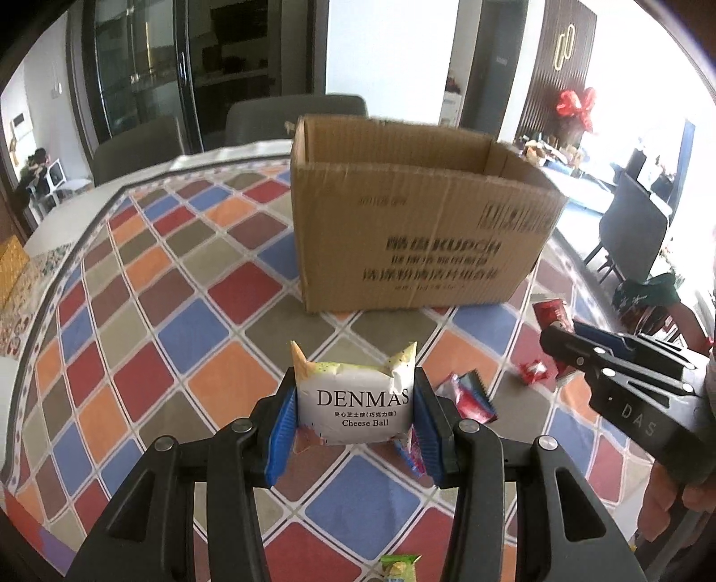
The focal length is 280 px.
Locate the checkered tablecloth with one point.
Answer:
[148,313]

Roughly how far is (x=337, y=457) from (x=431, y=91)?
4.925ft

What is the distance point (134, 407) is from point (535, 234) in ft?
1.320

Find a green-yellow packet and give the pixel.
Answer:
[398,567]

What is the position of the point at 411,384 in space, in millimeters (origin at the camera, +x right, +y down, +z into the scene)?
(21, 30, 100)

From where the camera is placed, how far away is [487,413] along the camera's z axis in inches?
7.61

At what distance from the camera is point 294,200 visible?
0.165 metres

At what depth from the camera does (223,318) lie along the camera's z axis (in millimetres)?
257

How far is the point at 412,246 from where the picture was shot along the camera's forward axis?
0.202 metres

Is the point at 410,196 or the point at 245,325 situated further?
the point at 245,325

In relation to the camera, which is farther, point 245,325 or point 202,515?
point 245,325

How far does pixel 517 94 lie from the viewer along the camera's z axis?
5.196ft

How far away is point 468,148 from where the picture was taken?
0.267 metres

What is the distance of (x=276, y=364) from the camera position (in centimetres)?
23.2

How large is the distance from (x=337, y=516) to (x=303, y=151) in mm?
308

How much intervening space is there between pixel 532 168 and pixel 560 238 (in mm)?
267

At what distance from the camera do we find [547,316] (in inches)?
5.88

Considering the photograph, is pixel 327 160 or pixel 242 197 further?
pixel 242 197

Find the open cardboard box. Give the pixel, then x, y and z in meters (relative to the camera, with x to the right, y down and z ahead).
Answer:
(415, 233), at (0.044, -0.051, 0.192)

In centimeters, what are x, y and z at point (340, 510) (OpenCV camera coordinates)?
(-1.1, 15.2, 16.1)
